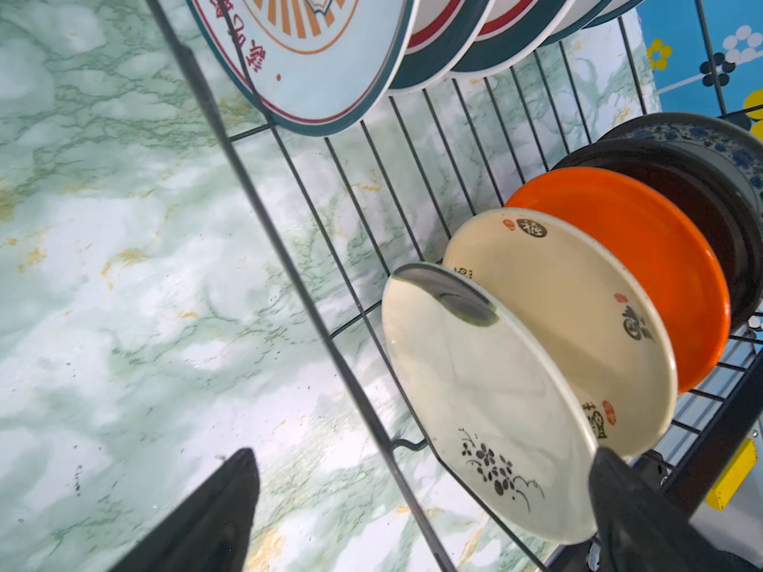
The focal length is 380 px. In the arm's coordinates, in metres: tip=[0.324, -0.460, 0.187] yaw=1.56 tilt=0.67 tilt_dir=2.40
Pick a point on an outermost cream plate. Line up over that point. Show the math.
Outermost cream plate: at (483, 398)
Going straight down, the gripper lands at: (293, 342)
Error right in the image ≈ 0.077 m
Error up in the image ≈ -0.017 m
Image right, in the arm's axes = (cos(yaw), sin(yaw)) = (cos(1.56), sin(1.56)) = (0.011, 1.000)
Image up, in the arm's axes = (-sin(yaw), cos(yaw)) = (-1.000, 0.011)
Move = error right * image right + error up * image up = 0.077 * (0.011, 1.000) + (-0.017) * (-1.000, 0.011) = (0.018, 0.077) m
New position = tip + move = (0.324, -0.460) + (0.018, 0.077) = (0.342, -0.383) m
Length of the move = sqrt(0.018^2 + 0.077^2) = 0.079 m
Lined up already (within 0.02 m)? 0.079 >= 0.02, so no
